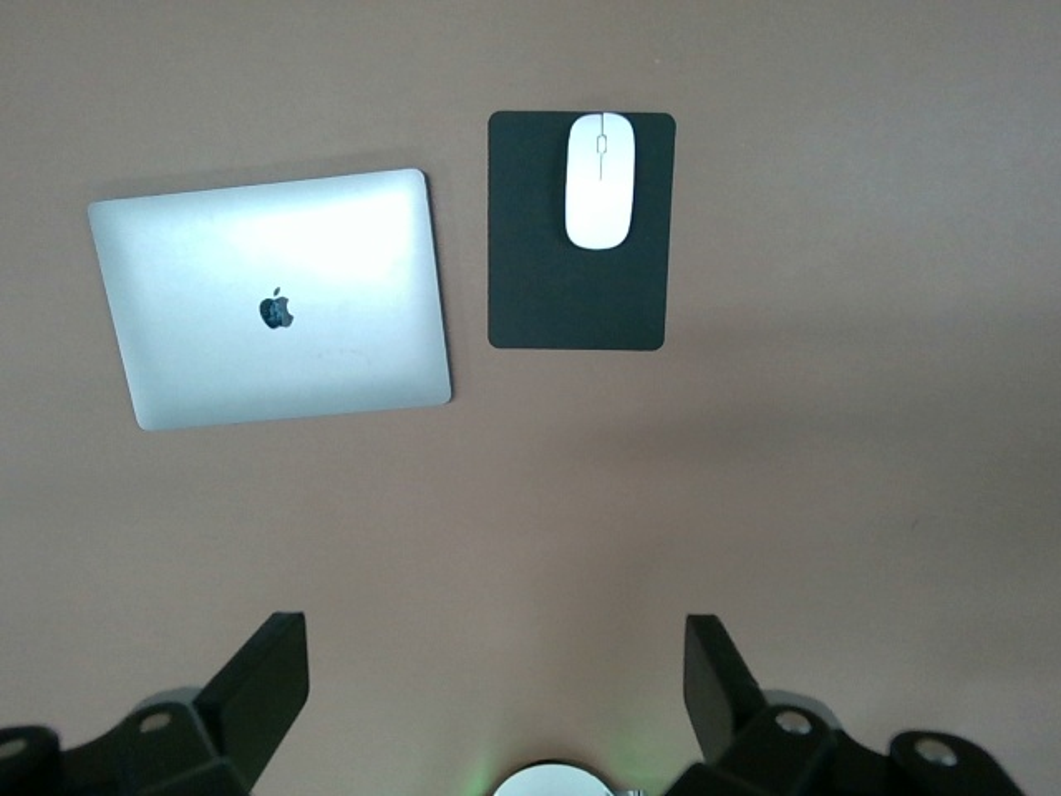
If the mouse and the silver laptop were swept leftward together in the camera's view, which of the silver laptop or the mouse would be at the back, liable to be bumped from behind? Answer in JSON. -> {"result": "the mouse"}
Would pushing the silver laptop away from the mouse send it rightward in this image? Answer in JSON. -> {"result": "no"}
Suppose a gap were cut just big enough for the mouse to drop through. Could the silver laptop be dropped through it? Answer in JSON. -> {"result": "no"}
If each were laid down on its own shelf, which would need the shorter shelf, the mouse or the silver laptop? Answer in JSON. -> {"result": "the mouse"}
